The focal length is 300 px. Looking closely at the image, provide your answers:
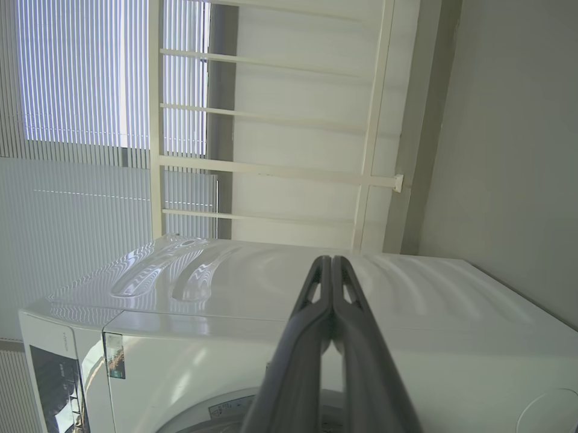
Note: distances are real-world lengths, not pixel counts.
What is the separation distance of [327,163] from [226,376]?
0.942 metres

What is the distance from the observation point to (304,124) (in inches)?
45.20

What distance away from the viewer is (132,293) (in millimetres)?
472

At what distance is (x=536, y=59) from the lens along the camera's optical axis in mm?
543

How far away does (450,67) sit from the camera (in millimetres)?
935

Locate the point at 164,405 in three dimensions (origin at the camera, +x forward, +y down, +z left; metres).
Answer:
(0.381, 0.234, 0.154)

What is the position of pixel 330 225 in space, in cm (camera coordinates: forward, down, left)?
(123.5, 3.8, -17.3)

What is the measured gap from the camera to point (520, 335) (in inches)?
15.34

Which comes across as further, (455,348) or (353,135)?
(353,135)

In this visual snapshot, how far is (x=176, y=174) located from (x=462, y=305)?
1.100 meters

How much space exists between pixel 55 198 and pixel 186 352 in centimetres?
144.6

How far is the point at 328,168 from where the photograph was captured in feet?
3.864

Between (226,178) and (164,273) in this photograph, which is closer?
(164,273)

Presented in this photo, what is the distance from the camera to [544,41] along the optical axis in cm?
52.0

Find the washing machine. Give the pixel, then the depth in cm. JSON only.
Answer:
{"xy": [431, 319], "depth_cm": 43.1}

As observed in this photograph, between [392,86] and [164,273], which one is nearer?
[164,273]

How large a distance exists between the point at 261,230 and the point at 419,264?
2.413 ft

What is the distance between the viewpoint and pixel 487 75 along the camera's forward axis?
2.360 ft
